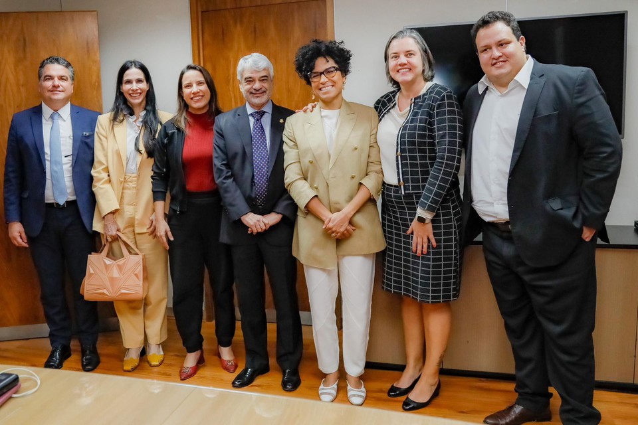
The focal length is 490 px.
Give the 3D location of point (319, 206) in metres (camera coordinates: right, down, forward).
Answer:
(0.00, -0.03, 2.14)

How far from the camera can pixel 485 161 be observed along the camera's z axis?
194 centimetres

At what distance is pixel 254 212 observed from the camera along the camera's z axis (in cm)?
229

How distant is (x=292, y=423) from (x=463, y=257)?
1497 mm

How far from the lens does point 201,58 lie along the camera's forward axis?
3262 millimetres

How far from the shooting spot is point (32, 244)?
273 cm

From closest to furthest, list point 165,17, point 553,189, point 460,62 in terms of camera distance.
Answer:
point 553,189 < point 460,62 < point 165,17

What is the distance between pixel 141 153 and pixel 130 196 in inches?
9.2

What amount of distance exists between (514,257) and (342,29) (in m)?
1.72

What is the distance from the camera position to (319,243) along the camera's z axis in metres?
2.16

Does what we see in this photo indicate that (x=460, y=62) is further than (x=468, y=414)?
Yes

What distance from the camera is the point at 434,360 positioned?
7.32ft

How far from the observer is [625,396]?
88.1 inches

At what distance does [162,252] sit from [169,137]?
65 cm

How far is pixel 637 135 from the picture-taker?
2.57 m

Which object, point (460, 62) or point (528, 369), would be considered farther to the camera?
point (460, 62)

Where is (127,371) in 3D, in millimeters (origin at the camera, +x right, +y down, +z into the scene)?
(-1030, 855, 2652)

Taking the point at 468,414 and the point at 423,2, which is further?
the point at 423,2

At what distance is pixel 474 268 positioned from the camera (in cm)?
236

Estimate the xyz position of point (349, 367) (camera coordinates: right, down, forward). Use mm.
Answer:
(142, 715, 2275)

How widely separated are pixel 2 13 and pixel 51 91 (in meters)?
0.76

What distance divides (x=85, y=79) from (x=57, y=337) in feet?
5.08

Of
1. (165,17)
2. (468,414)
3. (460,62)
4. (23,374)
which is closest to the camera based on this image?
(23,374)
